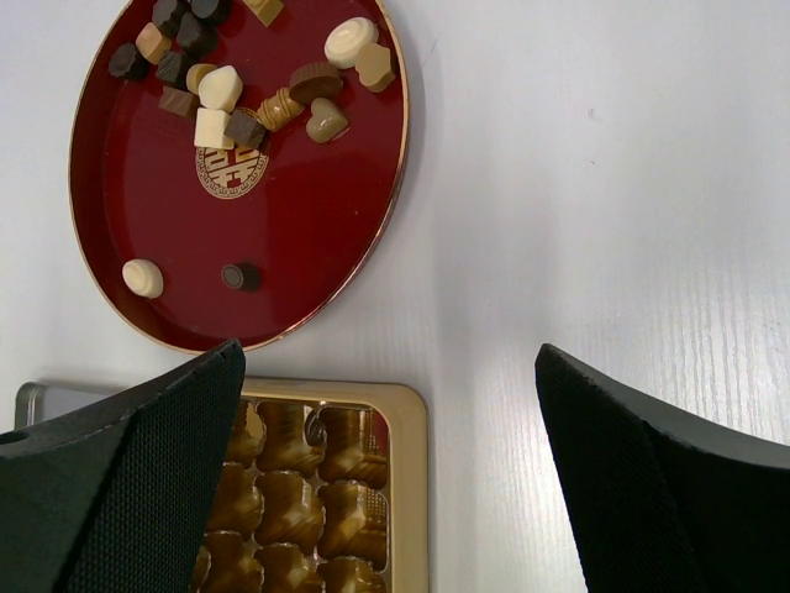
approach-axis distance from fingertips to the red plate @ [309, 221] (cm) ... 17.3
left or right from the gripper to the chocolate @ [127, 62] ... left
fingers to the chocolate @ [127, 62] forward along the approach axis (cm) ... 31.0
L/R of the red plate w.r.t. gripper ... left
